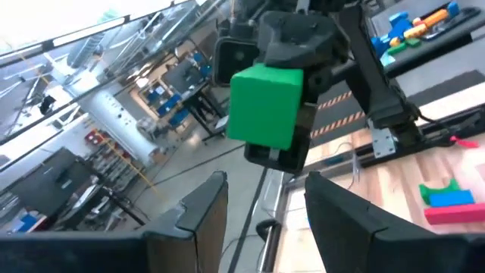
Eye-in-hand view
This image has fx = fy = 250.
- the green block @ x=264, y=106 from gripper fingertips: 1.3 inches
